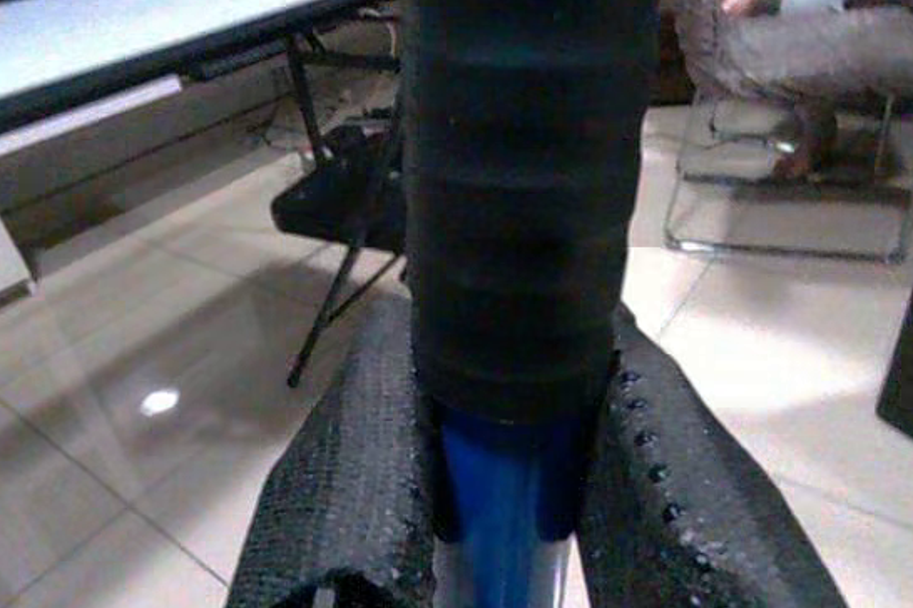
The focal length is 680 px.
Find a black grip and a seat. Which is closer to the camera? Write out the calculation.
Black grip: pixel (530, 216), depth: about 6.0 cm
Seat: pixel (868, 60), depth: about 114.5 cm
Compare the depths: 6.0 < 114.5
Closer to the camera: black grip
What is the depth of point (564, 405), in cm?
6.9
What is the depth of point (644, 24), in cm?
6.1
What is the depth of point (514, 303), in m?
0.063
